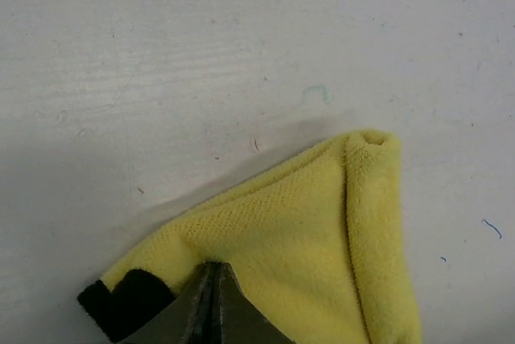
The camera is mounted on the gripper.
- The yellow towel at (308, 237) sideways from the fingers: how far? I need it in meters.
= right: 0.037
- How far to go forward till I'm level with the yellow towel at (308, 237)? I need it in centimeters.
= 1.4
